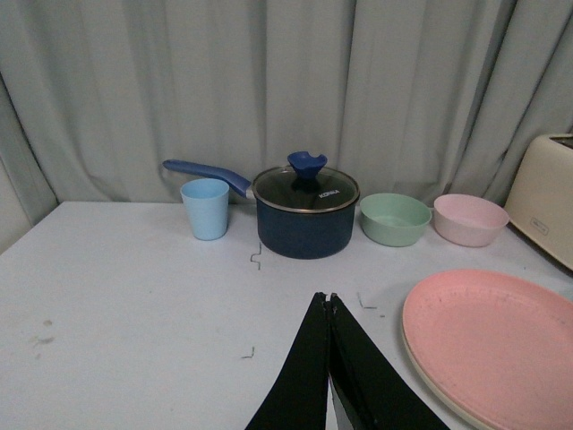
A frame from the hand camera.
The actual distance between point <570, 295> and point <516, 411> is close to 0.256 meters.
How much farther point <69, 222> is than point <516, 411> from the camera: 0.300 meters.
A straight line from point <407, 310> to point <69, 222> would be 0.583 meters long.
